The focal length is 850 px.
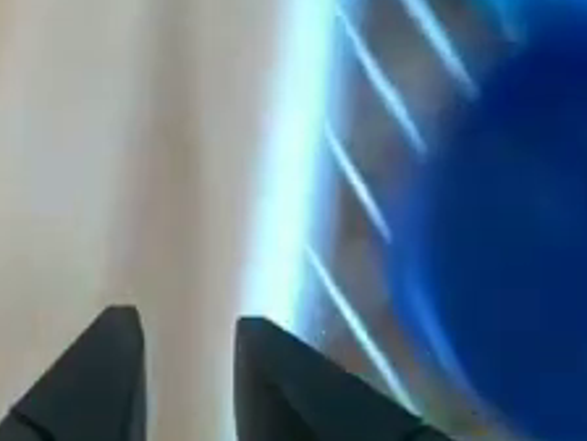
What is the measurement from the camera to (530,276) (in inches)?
10.48

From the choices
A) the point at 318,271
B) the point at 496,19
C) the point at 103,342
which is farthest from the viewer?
the point at 496,19

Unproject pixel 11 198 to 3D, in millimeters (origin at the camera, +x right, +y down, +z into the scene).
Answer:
(-79, -6, 228)

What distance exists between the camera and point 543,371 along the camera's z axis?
26.5 cm

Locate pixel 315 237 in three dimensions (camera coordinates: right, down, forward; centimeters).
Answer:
(0.5, 0.5, 24.7)

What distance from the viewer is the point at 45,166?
23.2 cm

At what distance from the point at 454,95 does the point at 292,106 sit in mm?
48

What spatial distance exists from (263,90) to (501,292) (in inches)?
3.58

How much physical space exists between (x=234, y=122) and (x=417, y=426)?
184 millimetres

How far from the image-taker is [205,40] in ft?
0.829

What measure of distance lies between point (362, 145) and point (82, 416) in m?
0.190

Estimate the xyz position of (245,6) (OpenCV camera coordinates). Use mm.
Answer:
(-15, -65, 258)

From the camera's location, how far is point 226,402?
0.247 meters

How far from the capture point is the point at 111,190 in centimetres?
23.9

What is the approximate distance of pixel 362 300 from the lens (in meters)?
0.251

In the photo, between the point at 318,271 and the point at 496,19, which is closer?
the point at 318,271

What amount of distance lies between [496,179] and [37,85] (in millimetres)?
135

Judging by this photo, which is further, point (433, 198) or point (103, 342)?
point (433, 198)

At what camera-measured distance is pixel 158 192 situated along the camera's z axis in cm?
24.4

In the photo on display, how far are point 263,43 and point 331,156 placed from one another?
4.1 centimetres

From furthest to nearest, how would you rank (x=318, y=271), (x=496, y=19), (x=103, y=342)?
(x=496, y=19)
(x=318, y=271)
(x=103, y=342)

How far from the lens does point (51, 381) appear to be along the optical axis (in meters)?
0.081
